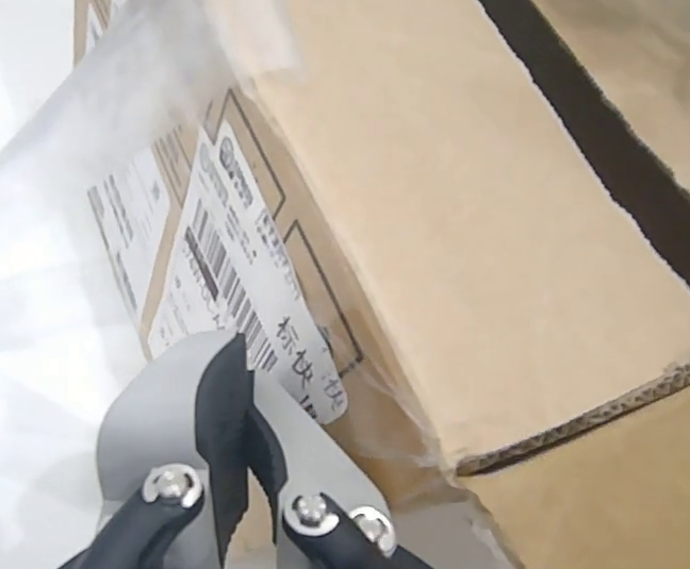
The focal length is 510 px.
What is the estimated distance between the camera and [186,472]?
0.08 m

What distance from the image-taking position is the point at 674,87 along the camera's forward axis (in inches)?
10.24

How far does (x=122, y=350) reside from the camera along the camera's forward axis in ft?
0.76

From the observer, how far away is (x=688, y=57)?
0.930ft

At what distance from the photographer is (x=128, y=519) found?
7.3 centimetres

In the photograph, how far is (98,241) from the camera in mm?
257

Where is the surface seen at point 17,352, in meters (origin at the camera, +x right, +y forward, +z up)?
(-0.147, 0.206, -0.028)

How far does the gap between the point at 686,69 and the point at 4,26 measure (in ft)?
1.23

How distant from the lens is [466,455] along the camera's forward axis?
9.5cm

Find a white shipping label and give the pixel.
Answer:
[232, 238]

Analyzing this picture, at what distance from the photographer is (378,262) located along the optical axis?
0.366 ft

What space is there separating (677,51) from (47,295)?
324mm

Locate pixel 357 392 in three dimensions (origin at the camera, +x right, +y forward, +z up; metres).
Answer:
(0.003, 0.111, -0.023)
